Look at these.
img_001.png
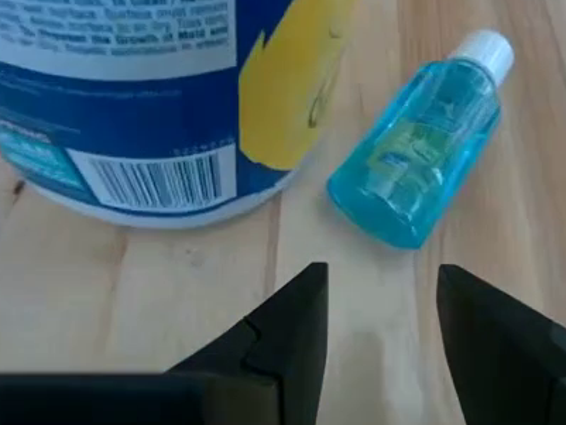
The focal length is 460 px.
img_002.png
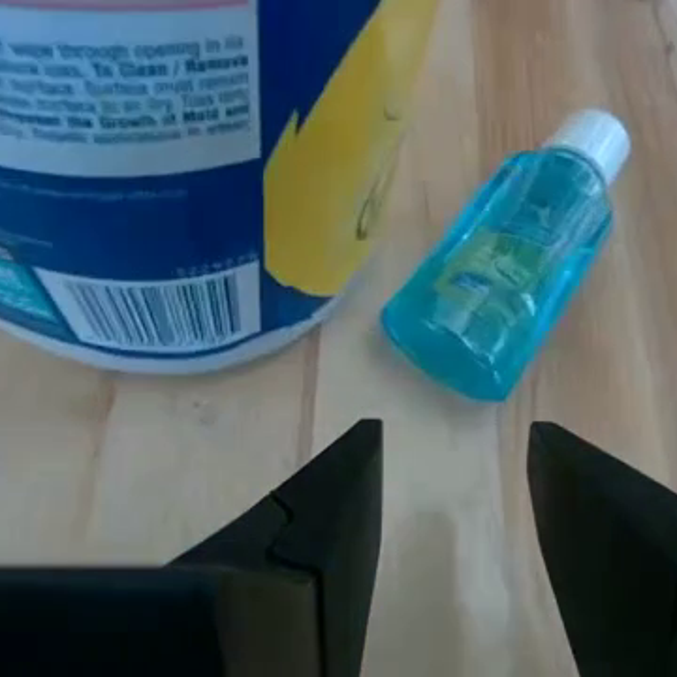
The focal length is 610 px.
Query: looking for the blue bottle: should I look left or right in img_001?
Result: right
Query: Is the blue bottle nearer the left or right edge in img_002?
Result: right
